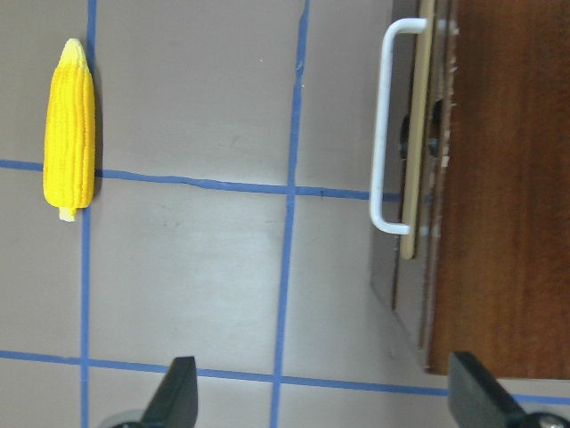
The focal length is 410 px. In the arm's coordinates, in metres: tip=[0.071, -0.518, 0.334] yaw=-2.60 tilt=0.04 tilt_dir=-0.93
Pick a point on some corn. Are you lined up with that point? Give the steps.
Corn: pixel (69, 120)
Spot straight below the gripper: (301, 243)
Gap right in the picture ≈ -0.247 m
Gap up in the picture ≈ 0.144 m
Picture right, in the arm's axes = (cos(yaw), sin(yaw)) = (cos(-2.60), sin(-2.60)) = (-0.857, -0.516)
Picture up, in the arm's axes = (-sin(yaw), cos(yaw)) = (0.516, -0.857)
Move = gap right · picture right + gap up · picture up = -0.247 · (-0.857, -0.516) + 0.144 · (0.516, -0.857) = (0.286, 0.004) m
Goal = tip + move = (0.071, -0.518) + (0.286, 0.004) = (0.357, -0.514) m
Distance to move = √(0.286² + 0.004²) = 0.286 m
Lined up (within 0.02 m)? 0.286 ≥ 0.02, so no
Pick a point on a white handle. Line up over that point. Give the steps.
White handle: pixel (408, 26)
Spot straight below the gripper: (301, 243)
Gap right in the picture ≈ 0.082 m
Gap up in the picture ≈ 0.189 m
Picture right, in the arm's axes = (cos(yaw), sin(yaw)) = (cos(-2.60), sin(-2.60)) = (-0.857, -0.516)
Picture up, in the arm's axes = (-sin(yaw), cos(yaw)) = (0.516, -0.857)
Move = gap right · picture right + gap up · picture up = 0.082 · (-0.857, -0.516) + 0.189 · (0.516, -0.857) = (0.027, -0.204) m
Goal = tip + move = (0.071, -0.518) + (0.027, -0.204) = (0.098, -0.722) m
Distance to move = √(0.027² + (-0.204)²) = 0.206 m
Lined up before moving (within 0.02 m)? 0.206 ≥ 0.02, so no
